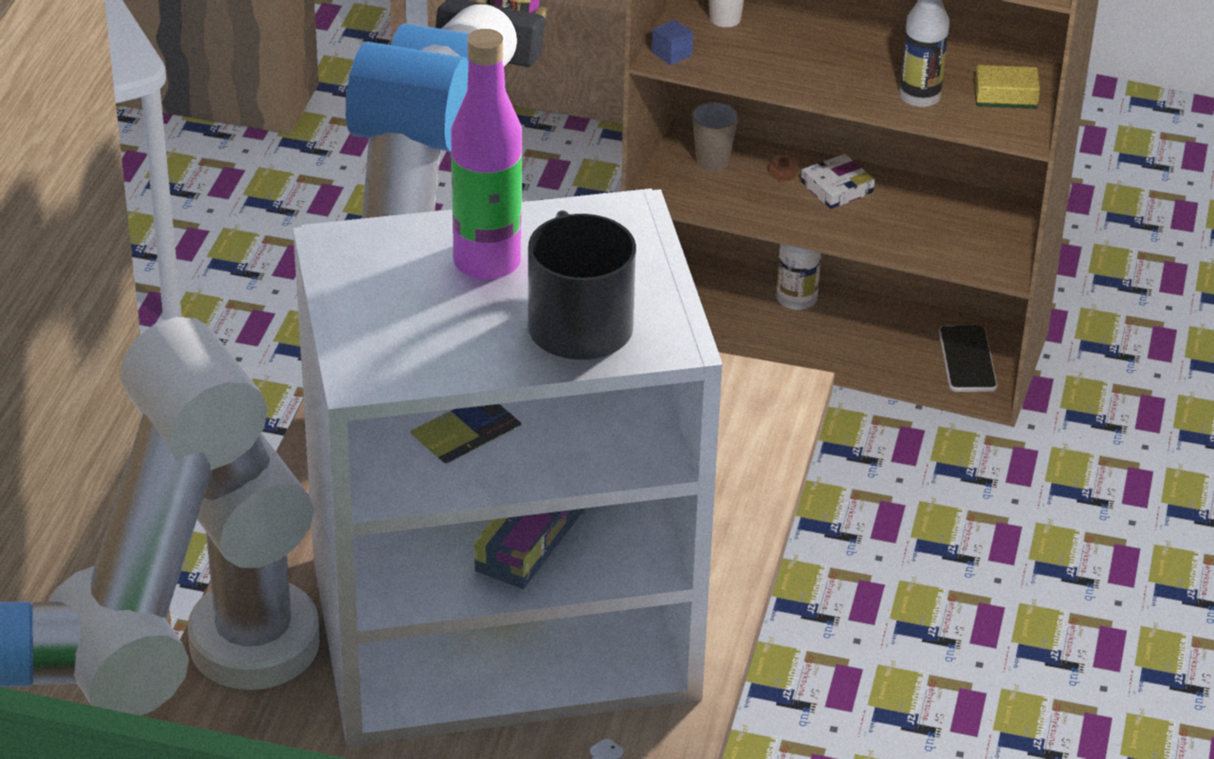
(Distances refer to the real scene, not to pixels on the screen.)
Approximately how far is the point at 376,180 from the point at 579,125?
216.2 cm

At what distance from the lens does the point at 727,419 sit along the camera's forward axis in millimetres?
3053

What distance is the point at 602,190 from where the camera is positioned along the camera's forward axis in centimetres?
486.4

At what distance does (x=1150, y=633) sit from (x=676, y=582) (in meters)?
1.615

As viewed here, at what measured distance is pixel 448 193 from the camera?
15.909 feet

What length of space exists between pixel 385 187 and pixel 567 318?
458 mm

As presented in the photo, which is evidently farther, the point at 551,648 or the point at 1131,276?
the point at 1131,276

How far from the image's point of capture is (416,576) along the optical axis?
8.719 ft

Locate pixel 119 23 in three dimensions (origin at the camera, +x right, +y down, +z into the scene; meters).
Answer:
(-0.726, -0.531, 4.388)

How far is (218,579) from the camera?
8.857 ft

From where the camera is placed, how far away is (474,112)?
2466 mm

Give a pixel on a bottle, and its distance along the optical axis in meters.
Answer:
(487,167), 2.487 meters

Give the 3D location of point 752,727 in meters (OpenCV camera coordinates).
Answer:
(0.196, 0.467, 3.956)

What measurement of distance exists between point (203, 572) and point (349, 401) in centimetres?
177.7

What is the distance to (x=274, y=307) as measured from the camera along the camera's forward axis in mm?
4612

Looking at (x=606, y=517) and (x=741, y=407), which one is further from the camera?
(x=741, y=407)

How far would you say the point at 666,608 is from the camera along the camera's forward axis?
2.797 meters
